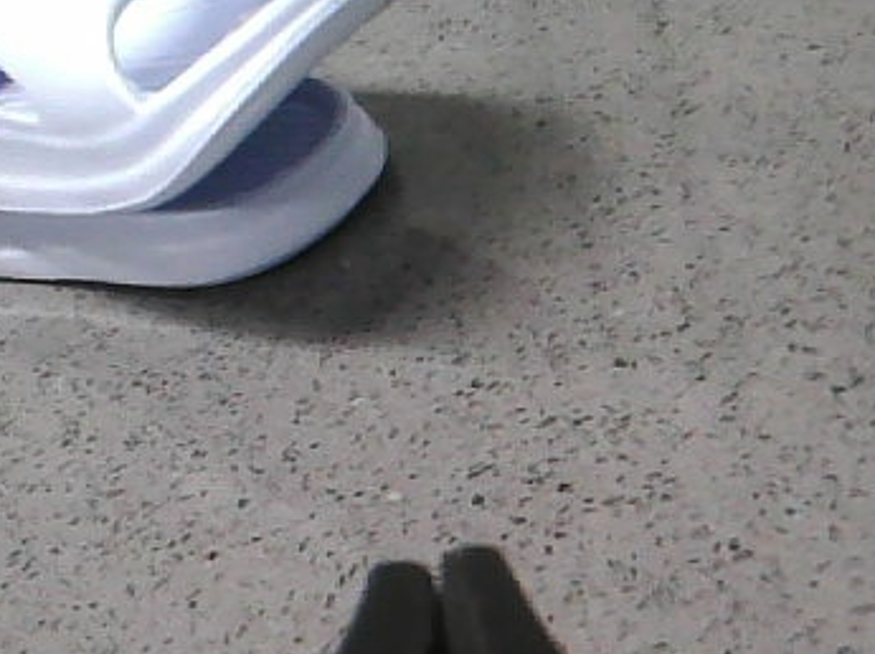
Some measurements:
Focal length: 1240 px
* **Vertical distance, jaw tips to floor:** 3.4 inches
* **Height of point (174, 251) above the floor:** 0.8 inches
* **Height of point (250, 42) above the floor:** 3.0 inches
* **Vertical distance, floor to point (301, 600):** 0.0 inches
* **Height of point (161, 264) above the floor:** 0.6 inches
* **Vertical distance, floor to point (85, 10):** 3.5 inches
